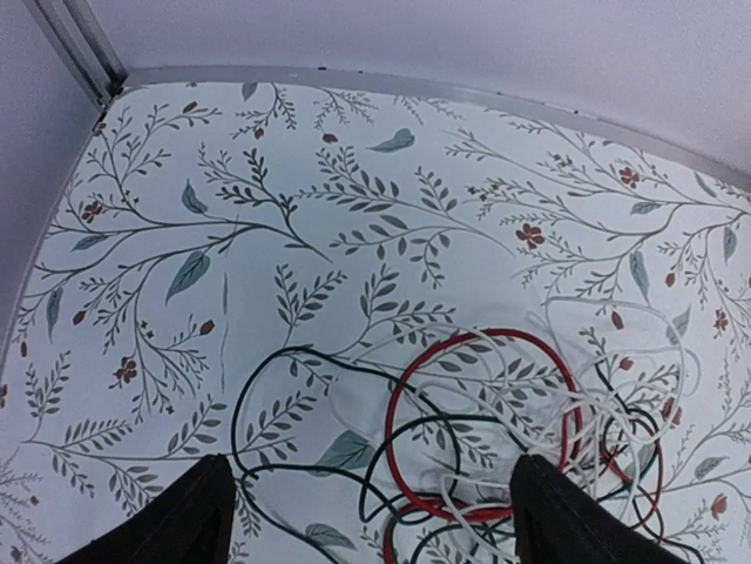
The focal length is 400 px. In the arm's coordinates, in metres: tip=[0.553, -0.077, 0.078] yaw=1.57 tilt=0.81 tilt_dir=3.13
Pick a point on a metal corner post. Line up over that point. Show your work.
Metal corner post: at (76, 48)
Where the gripper would land: (371, 456)
Error right in the image ≈ -0.239 m
Error up in the image ≈ 0.267 m
Image right, in the arm's axes = (cos(yaw), sin(yaw)) = (cos(1.57), sin(1.57)) = (0.001, 1.000)
Image up, in the arm's axes = (-sin(yaw), cos(yaw)) = (-1.000, 0.001)
Move = error right * image right + error up * image up = -0.239 * (0.001, 1.000) + 0.267 * (-1.000, 0.001) = (-0.267, -0.239) m
New position = tip + move = (0.553, -0.077) + (-0.267, -0.239) = (0.286, -0.316) m
Distance to move = sqrt((-0.267)^2 + (-0.239)^2) = 0.358 m
Lined up already (within 0.02 m)? 0.358 >= 0.02, so no
